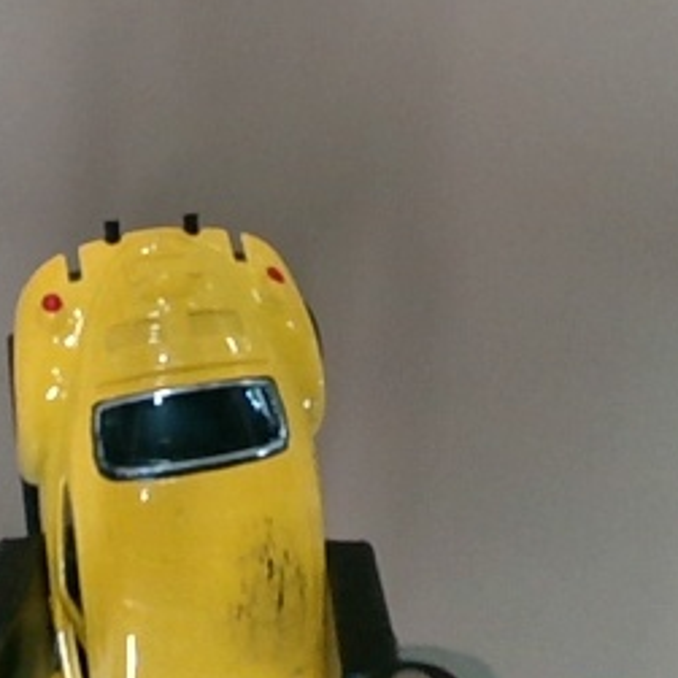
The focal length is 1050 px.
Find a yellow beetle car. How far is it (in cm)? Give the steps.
Position in the image: (166, 344)
Endpoints: (44, 535), (319, 518)
Span in the image = √((319 - 44)² + (535 - 518)²) = 276 px
Physical span ≈ 3.8 cm
Depth = focal length × physical span / span in the image = 1050 × 3.8 / 276 = 14.5 cm
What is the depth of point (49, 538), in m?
0.145
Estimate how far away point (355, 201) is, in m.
0.327
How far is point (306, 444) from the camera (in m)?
0.145
